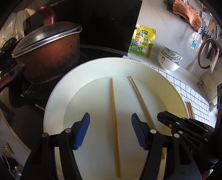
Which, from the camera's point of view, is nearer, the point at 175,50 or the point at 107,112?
the point at 107,112

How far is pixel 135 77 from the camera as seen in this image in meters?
0.239

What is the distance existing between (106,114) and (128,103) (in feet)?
0.194

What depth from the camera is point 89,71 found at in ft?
0.626

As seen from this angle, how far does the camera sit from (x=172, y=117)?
0.118 meters

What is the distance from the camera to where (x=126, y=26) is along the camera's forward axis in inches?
11.03

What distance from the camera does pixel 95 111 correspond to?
0.563 feet

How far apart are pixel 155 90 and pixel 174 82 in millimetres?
194

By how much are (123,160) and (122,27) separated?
445mm

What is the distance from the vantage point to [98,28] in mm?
307

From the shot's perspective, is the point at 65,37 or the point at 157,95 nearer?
the point at 65,37

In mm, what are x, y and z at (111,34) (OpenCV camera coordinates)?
(1, -269, 328)

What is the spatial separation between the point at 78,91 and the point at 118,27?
1.053 ft

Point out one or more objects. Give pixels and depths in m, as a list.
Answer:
- brown lidded pot (48, 55): 0.108 m
- wide white basin (55, 99): 0.122 m

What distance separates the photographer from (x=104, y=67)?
0.207m

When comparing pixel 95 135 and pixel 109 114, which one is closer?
pixel 95 135

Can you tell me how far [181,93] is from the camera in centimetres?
29.4

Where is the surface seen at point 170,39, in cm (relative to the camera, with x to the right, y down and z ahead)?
(33.0, -29.9, 31.6)
